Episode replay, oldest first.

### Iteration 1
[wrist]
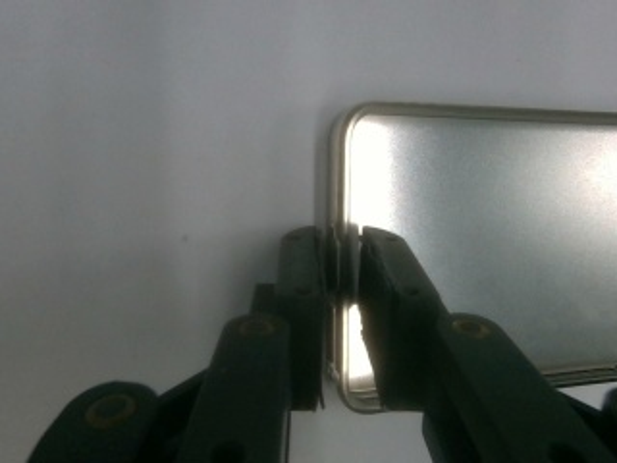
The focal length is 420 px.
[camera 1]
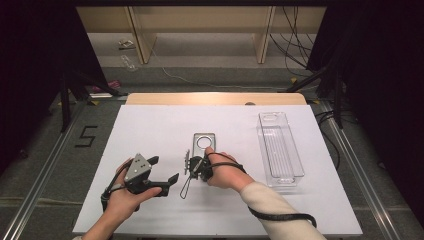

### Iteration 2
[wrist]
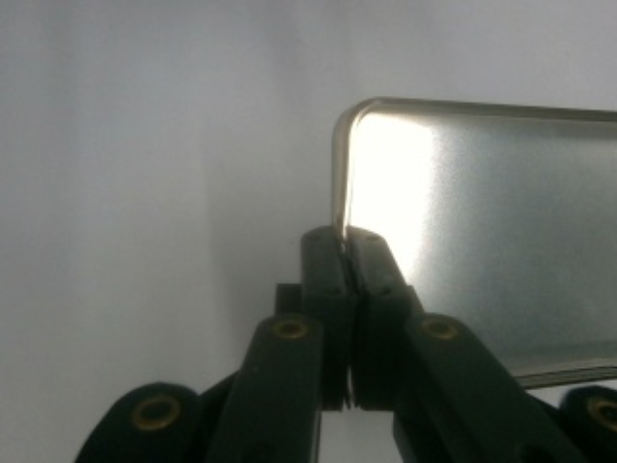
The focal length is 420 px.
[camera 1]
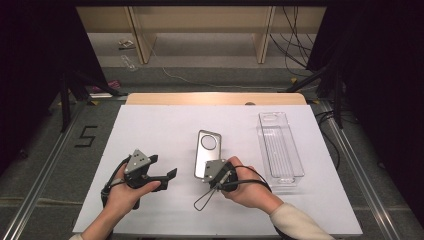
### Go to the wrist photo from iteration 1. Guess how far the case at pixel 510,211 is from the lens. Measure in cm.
12 centimetres

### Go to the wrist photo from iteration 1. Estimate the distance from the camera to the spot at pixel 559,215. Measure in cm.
13 centimetres

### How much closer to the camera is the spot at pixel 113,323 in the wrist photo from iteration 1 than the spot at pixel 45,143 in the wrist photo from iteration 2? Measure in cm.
5 centimetres

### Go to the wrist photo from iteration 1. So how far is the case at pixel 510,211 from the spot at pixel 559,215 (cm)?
2 centimetres

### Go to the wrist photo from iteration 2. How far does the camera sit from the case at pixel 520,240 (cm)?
10 centimetres

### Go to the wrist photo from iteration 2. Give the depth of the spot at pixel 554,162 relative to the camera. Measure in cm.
10 centimetres

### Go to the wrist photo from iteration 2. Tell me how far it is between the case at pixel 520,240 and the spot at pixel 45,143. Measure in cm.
16 centimetres

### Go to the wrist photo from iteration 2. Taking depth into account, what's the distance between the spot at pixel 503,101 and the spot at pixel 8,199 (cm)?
24 centimetres

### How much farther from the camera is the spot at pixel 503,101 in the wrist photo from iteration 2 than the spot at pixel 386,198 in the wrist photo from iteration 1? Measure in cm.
12 centimetres

